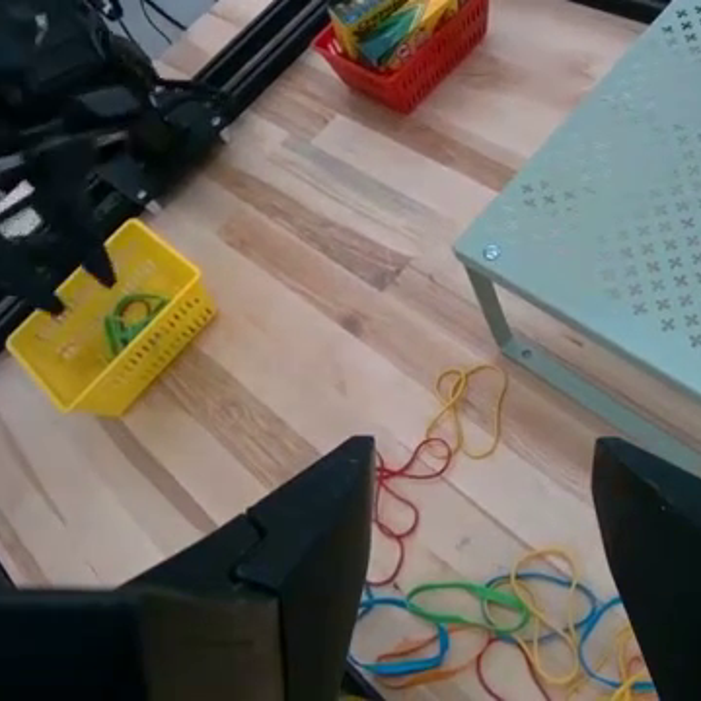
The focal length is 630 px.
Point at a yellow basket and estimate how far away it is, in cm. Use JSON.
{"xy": [115, 382], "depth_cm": 50.2}
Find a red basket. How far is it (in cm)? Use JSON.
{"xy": [400, 88], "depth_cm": 58.0}
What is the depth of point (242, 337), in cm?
54.3
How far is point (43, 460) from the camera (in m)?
0.538
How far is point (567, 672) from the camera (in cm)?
37.4
